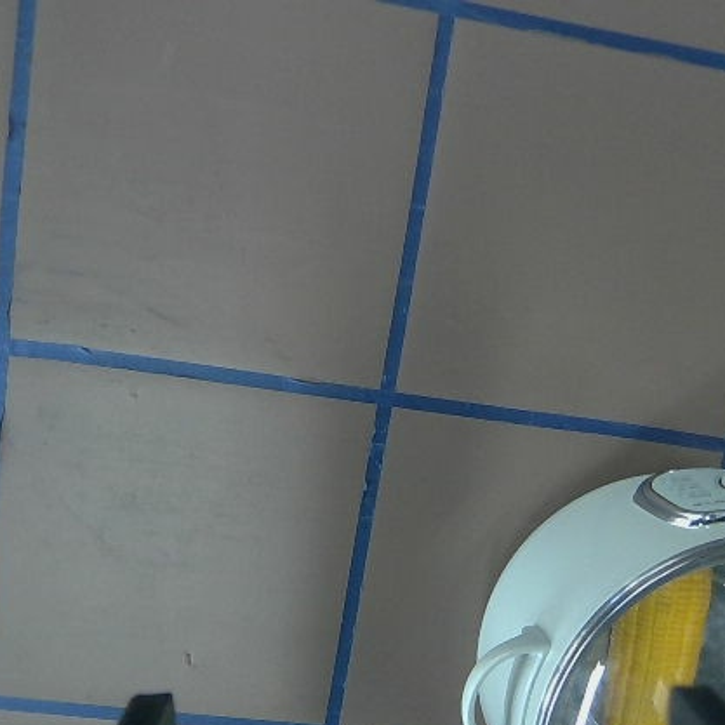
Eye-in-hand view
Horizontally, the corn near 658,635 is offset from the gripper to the right.
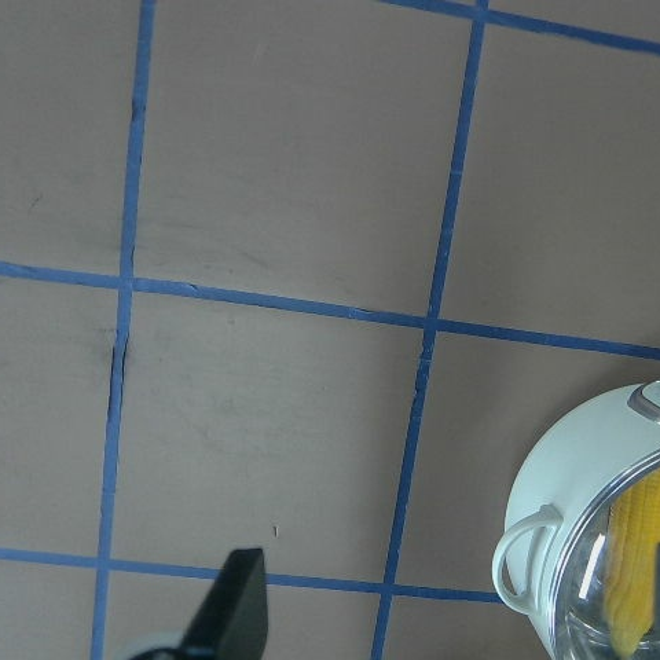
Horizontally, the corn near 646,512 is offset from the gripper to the right.
